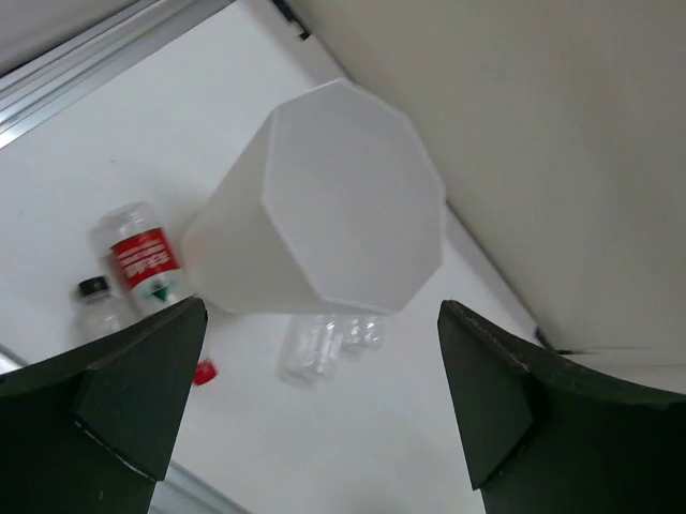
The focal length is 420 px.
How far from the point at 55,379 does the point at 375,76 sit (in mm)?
800

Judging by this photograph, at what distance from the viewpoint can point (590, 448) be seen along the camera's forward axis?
0.06m

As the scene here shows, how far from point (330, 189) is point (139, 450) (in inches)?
16.37

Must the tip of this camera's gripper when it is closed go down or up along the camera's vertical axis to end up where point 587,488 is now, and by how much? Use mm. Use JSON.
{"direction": "down", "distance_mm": 19}

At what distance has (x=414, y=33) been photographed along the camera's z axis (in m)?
0.68

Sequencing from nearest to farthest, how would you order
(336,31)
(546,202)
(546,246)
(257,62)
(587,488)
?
(587,488)
(257,62)
(336,31)
(546,202)
(546,246)

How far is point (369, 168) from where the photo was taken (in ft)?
1.55

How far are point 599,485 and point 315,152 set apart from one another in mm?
430

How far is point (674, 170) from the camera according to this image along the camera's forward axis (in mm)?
639

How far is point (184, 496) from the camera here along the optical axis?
1.659ft

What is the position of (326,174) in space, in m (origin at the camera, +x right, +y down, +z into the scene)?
(-0.010, -0.100, 0.486)

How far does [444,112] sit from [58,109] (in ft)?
1.97

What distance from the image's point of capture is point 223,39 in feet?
2.18

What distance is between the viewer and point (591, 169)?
0.70 meters

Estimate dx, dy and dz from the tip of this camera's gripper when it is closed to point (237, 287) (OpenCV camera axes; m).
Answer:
(-0.094, 0.010, 0.278)

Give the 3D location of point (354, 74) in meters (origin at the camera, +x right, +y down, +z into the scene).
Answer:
(0.037, -0.355, 0.797)

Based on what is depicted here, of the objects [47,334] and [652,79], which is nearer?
[47,334]

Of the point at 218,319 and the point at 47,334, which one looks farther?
the point at 218,319

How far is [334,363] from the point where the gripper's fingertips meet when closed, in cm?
54.7

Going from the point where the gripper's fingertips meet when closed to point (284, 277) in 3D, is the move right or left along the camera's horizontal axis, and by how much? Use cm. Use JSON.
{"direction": "left", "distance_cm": 3.5}

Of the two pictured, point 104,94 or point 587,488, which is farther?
point 104,94

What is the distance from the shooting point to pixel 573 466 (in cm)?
6.6

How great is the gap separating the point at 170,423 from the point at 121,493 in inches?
1.11

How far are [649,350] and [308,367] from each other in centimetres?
82.1

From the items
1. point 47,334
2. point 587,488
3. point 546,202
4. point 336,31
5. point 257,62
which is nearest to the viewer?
point 587,488

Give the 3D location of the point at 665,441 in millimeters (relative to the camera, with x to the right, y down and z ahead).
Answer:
(40, 22, 50)

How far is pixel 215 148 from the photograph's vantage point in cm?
61.9
